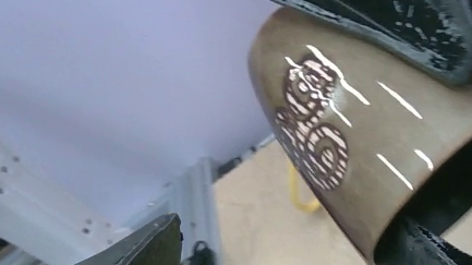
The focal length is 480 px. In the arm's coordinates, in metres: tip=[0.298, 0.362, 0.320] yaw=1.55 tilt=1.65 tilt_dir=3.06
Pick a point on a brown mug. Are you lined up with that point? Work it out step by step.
Brown mug: at (402, 143)
Where the gripper would land if it went straight down: below the picture
Error right in the picture ≈ 0.051 m
Error up in the picture ≈ -0.001 m
Picture right, in the arm's axes = (cos(yaw), sin(yaw)) = (cos(1.55), sin(1.55)) = (0.021, 1.000)
Picture up, in the arm's axes = (-sin(yaw), cos(yaw)) = (-1.000, 0.021)
Move = error right · picture right + error up · picture up = 0.051 · (0.021, 1.000) + (-0.001) · (-1.000, 0.021) = (0.002, 0.051) m
New position = tip + move = (0.298, 0.362) + (0.002, 0.051) = (0.300, 0.413) m
Distance to move = √(0.002² + 0.051²) = 0.051 m
Lined up (within 0.02 m)? 0.051 ≥ 0.02, so no
